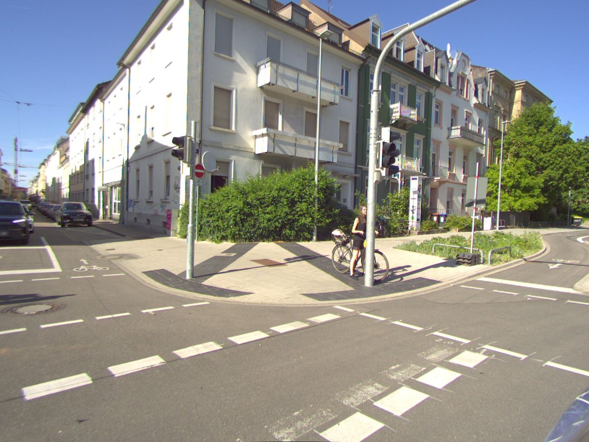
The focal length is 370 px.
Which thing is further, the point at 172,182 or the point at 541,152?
the point at 541,152

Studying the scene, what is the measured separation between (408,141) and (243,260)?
22652 millimetres

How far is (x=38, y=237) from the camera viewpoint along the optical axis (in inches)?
674

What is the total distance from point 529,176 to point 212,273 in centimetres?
3494

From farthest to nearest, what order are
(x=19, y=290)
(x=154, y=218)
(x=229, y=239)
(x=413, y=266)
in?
(x=154, y=218)
(x=229, y=239)
(x=413, y=266)
(x=19, y=290)

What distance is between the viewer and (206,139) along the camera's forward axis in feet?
58.3

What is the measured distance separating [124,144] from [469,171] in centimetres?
3220

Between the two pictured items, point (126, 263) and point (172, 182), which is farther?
point (172, 182)

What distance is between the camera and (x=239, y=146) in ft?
62.3

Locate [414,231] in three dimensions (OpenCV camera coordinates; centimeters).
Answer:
(731, 62, 2226)

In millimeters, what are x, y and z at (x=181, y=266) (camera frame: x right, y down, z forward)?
(-3048, 1176, 9847)

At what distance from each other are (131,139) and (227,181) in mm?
11337

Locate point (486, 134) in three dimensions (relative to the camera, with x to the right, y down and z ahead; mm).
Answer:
(20709, -8968, 39357)

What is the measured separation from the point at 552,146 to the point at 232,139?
114 ft

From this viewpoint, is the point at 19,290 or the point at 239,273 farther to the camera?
the point at 239,273

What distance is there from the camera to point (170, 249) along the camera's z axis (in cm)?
1340

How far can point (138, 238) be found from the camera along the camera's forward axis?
1674cm

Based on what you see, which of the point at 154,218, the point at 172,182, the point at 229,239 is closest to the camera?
the point at 229,239

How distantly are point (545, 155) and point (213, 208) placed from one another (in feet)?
113

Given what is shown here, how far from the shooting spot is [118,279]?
26.7 feet

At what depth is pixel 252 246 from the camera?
1356 cm

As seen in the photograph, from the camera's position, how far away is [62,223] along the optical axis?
25.9 meters

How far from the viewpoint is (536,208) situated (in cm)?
4090
